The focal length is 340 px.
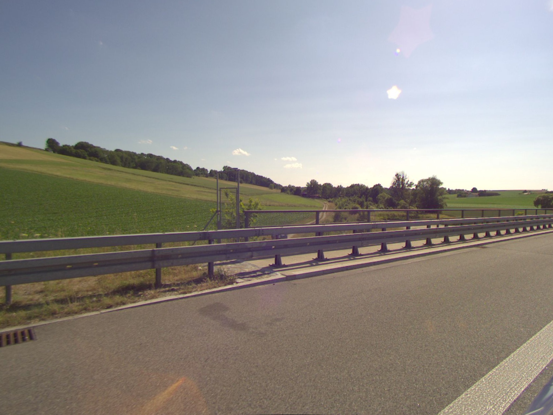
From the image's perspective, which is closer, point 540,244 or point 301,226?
point 301,226

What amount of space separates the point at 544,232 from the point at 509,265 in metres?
12.5

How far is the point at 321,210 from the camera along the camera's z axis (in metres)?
9.76

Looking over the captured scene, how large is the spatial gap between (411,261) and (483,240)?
20.7ft

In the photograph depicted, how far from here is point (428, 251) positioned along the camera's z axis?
10096 mm

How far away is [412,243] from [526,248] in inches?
162

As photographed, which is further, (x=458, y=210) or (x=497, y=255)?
(x=458, y=210)

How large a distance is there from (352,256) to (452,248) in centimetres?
429

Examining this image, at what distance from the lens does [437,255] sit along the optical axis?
9993 millimetres

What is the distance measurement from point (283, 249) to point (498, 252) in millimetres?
7632

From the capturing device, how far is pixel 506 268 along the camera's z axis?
25.4 ft

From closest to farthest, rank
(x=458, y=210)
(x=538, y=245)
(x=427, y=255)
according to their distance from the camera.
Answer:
1. (x=427, y=255)
2. (x=538, y=245)
3. (x=458, y=210)

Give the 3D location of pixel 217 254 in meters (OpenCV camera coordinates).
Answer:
(-1.07, 0.83, 6.38)

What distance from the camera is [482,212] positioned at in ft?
55.1

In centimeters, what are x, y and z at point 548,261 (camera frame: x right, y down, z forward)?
(721, 137, 878)

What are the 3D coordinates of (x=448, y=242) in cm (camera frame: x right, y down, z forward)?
(627, 123, 1226)

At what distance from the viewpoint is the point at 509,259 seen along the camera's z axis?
916cm

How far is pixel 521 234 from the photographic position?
51.6 feet

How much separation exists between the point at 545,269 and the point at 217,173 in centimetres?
826

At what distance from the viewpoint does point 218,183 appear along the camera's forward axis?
9131 millimetres

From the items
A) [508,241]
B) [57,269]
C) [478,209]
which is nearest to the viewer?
[57,269]

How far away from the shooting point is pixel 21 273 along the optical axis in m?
4.65

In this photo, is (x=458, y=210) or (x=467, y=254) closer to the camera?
(x=467, y=254)
